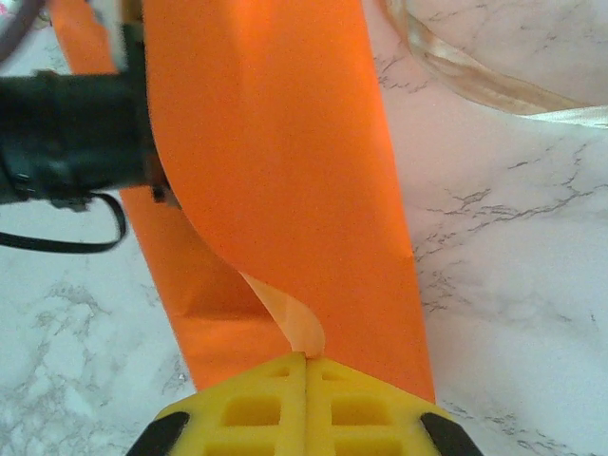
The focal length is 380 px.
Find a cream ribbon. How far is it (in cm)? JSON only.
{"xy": [497, 90], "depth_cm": 19.8}
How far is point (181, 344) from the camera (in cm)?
24.8
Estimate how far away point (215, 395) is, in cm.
7.0
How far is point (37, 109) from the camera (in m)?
0.156
